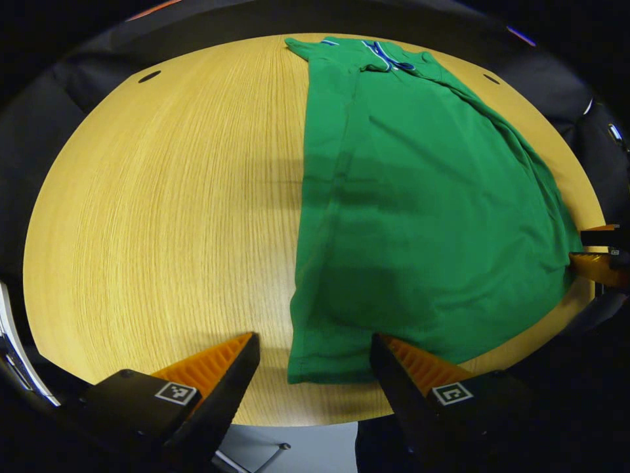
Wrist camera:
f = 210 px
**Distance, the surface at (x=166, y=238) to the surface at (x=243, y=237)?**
I'd say 7.0 centimetres.

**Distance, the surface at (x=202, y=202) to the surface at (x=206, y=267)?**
I'd say 5.6 centimetres.

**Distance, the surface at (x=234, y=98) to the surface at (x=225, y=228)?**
I'd say 16.9 centimetres.

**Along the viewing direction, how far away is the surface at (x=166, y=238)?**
It's 13.8 centimetres away.

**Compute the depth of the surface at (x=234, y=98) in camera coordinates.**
Estimated at 17.1 centimetres.

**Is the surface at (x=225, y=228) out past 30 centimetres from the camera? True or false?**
false

